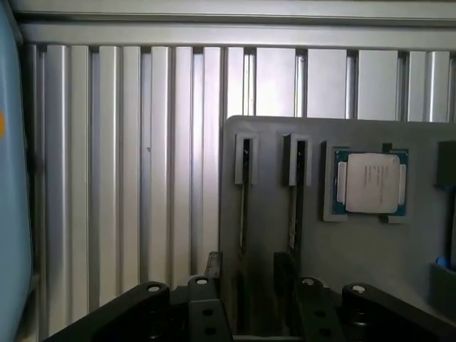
Estimate the square silver processor chip located at column 372, row 172's real width, not how big it looks in the image. Answer in inches.
~1.5 inches.
Range to the grey parts holder located at column 278, row 177, in inches?
~8.2 inches.
How far is the square silver processor chip located at column 372, row 172 located from the grey parts holder located at column 278, row 177, in inches?
~2.6 inches.
